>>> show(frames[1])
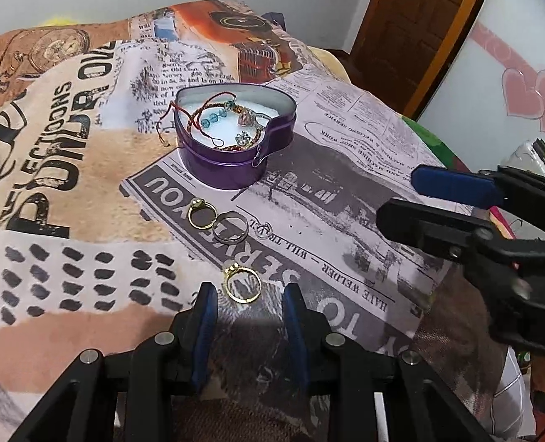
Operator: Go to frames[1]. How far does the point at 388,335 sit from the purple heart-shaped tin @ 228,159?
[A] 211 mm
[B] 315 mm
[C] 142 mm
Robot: C
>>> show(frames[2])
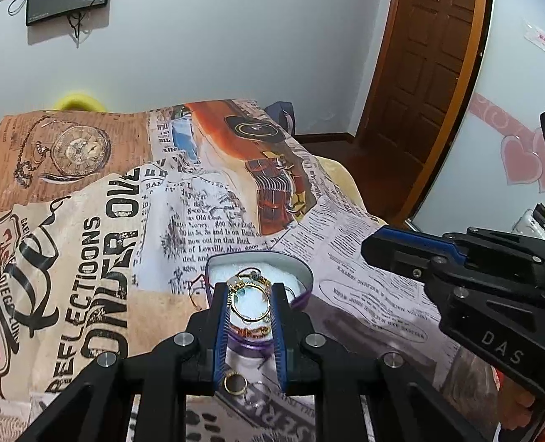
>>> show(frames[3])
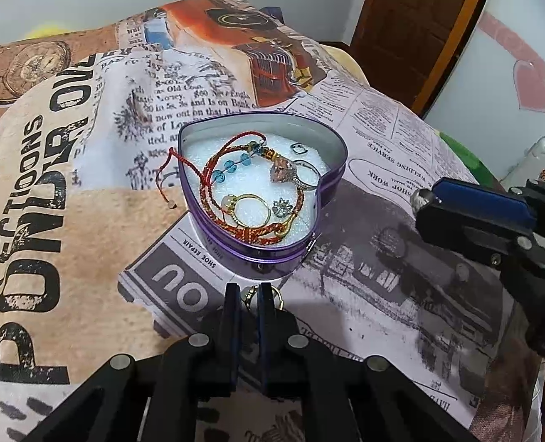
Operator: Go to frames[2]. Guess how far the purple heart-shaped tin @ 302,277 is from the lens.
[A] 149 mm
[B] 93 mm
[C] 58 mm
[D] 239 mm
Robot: D
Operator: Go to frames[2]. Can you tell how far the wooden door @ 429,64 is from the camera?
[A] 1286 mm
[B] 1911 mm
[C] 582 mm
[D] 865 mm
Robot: A
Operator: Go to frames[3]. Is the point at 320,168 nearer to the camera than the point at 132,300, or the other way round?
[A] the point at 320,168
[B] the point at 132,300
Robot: B
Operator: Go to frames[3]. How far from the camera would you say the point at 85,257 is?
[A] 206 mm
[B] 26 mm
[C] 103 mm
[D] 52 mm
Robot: C
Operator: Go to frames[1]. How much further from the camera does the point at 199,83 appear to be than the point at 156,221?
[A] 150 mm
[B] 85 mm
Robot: B
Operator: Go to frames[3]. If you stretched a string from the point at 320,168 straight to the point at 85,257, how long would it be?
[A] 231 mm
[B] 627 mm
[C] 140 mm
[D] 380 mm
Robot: C
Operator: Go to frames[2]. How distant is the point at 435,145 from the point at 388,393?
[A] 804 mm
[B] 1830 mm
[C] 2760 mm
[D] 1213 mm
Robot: D
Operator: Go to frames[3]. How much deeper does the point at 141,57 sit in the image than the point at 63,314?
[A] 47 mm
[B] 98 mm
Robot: B
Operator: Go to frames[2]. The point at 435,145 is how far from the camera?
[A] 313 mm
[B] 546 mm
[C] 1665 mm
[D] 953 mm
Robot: D
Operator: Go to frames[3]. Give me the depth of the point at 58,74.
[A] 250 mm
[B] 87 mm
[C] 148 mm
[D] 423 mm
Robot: C
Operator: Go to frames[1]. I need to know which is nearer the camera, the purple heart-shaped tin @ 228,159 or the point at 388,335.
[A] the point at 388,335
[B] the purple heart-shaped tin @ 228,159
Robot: A
